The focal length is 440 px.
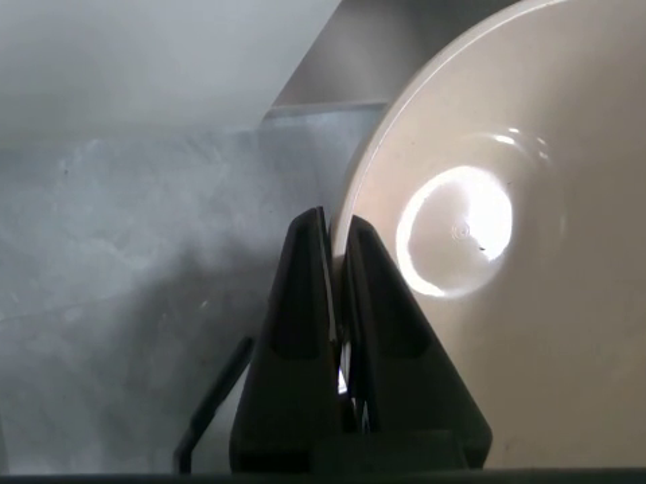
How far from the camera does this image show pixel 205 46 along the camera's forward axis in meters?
0.406

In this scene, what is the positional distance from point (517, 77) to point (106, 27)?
12.94 inches

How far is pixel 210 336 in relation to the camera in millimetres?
718

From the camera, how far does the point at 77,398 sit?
635mm

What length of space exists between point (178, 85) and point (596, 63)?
0.436 meters

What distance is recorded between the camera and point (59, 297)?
0.633 metres

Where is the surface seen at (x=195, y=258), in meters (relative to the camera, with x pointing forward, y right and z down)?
(0.718, -0.211, 0.028)

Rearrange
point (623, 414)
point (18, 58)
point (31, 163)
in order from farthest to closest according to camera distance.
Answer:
point (31, 163) > point (18, 58) > point (623, 414)

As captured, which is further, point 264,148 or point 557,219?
point 264,148

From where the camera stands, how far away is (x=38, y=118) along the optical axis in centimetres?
47.2

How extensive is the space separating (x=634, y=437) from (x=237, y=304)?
64.8 centimetres

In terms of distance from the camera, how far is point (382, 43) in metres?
0.727

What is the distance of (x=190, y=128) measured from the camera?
2.041ft

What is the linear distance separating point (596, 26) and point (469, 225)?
0.249 ft

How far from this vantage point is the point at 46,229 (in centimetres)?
63.2

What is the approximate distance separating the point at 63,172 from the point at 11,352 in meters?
0.275

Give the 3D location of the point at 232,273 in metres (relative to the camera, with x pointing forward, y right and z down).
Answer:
(0.741, -0.155, 0.054)

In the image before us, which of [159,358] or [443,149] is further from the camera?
[159,358]

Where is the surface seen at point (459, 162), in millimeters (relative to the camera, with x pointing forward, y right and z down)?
(164, 50, -29)

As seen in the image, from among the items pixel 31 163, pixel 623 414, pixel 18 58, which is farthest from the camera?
pixel 31 163

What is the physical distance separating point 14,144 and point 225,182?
313mm

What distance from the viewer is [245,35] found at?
15.92 inches

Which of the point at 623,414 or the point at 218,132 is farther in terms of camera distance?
the point at 218,132
